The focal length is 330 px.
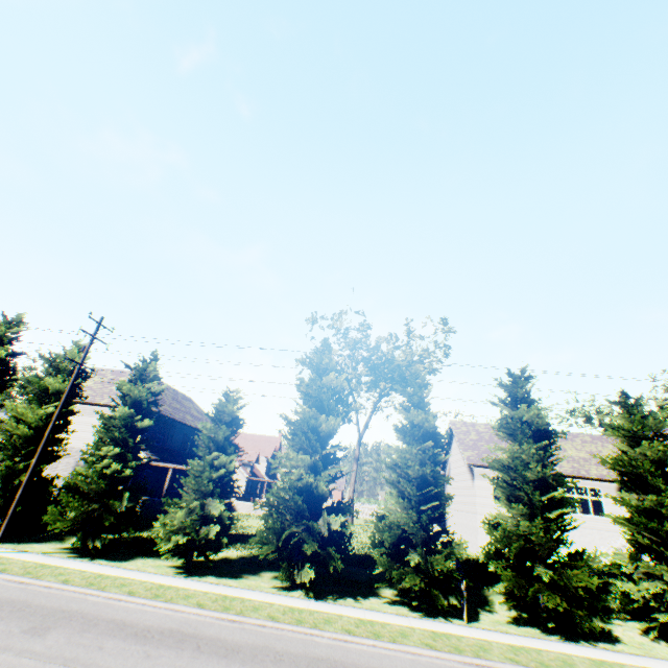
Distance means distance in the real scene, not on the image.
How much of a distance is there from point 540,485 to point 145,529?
76.3 feet

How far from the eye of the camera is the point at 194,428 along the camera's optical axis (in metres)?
33.2

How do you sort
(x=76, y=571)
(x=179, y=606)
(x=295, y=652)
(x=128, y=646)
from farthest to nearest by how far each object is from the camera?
(x=76, y=571) > (x=179, y=606) > (x=295, y=652) > (x=128, y=646)

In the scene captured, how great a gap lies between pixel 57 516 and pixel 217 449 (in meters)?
7.80

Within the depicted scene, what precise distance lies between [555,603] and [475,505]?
12.3 meters

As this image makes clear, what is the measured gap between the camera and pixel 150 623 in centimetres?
1029

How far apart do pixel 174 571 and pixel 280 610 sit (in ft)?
21.6

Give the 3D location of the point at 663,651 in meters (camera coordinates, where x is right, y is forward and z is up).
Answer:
(13.05, 13.23, -12.59)

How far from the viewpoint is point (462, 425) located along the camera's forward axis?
31.6 metres

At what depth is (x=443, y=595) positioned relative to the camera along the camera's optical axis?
1431 cm

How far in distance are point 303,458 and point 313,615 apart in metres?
5.99

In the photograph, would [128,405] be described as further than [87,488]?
Yes

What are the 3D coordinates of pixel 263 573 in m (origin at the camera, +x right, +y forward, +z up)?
(-3.65, 17.31, -12.42)

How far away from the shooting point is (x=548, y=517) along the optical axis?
16.0 m

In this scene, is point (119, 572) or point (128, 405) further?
point (128, 405)

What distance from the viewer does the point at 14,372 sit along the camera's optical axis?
2234 centimetres

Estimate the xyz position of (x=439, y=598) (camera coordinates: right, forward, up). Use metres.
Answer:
(4.37, 13.79, -10.92)

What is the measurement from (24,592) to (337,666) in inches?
428

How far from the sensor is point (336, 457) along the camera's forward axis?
1872 cm

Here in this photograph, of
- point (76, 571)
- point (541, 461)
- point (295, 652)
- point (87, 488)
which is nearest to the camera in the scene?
point (295, 652)

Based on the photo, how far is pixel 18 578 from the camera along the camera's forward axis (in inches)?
484

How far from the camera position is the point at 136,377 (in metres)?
20.9

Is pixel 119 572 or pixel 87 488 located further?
pixel 87 488
